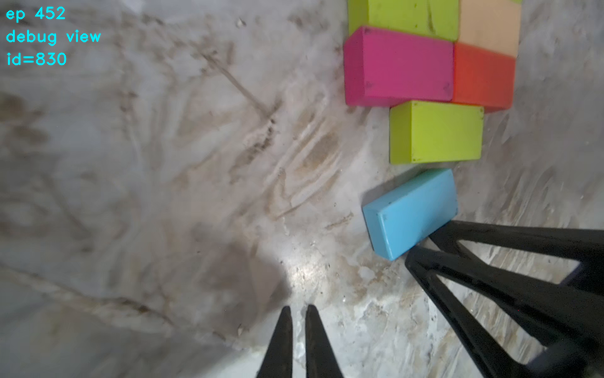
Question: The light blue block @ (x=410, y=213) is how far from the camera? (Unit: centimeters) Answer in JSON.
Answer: {"estimate_cm": 11.5}

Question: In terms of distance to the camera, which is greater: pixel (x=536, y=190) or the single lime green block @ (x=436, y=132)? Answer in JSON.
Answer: {"estimate": "pixel (x=536, y=190)"}

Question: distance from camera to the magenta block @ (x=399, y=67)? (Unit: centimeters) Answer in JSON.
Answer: {"estimate_cm": 10.1}

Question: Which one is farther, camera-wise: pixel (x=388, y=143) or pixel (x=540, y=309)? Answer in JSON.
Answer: {"estimate": "pixel (x=388, y=143)"}

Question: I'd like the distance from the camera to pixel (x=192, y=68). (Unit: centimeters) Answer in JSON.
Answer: {"estimate_cm": 8.2}

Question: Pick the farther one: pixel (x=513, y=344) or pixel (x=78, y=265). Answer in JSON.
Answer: {"estimate": "pixel (x=513, y=344)"}

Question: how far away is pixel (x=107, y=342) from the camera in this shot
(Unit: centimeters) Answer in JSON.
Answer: {"estimate_cm": 8.0}

